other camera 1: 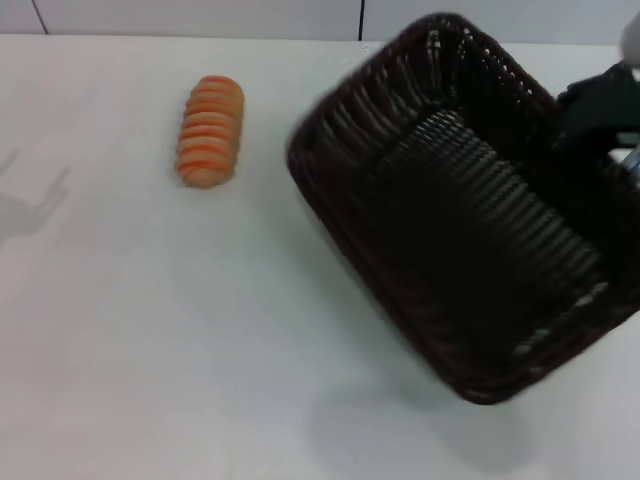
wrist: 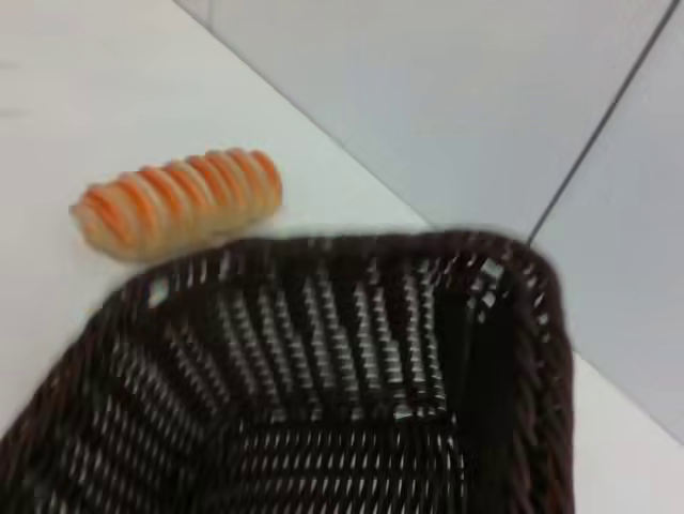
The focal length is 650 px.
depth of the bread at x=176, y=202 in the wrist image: 423 mm
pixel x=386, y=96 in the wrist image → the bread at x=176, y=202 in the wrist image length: 179 mm
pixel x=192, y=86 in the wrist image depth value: 579 mm
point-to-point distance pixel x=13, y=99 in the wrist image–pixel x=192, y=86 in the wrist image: 144 mm
